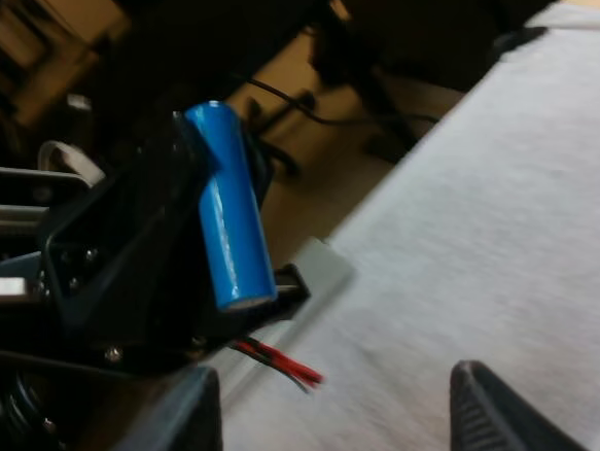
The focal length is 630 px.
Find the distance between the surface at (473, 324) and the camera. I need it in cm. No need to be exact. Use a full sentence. The camera is separated from the surface at (473, 324) by 54 centimeters.
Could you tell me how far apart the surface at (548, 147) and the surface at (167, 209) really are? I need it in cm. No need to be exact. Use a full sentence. The Euclidean distance from the surface at (548, 147) to the surface at (167, 209) measures 52 centimeters.
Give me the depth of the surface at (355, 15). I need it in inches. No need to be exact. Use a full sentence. Relative to the camera, the surface at (355, 15) sits at a depth of 89 inches.
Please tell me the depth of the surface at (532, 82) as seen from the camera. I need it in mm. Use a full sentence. The surface at (532, 82) sits 692 millimeters from the camera.
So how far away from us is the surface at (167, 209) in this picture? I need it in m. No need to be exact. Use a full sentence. The depth of the surface at (167, 209) is 0.19 meters.
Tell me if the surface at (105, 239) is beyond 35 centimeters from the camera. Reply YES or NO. NO
